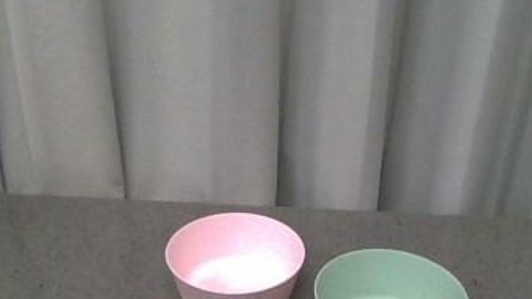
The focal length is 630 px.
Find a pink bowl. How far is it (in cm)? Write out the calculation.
Pixel: (233, 263)
Opposite edges: (171, 269), (299, 269)
Size in pixels = 299 - 171 = 128 px
Actual size: about 11.2 cm
Distance from the camera = focal length * actual size / size in pixels = 630 * 11.2 / 128 = 55.1 cm
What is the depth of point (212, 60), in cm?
60.1
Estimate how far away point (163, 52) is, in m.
0.613
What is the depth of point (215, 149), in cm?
65.6
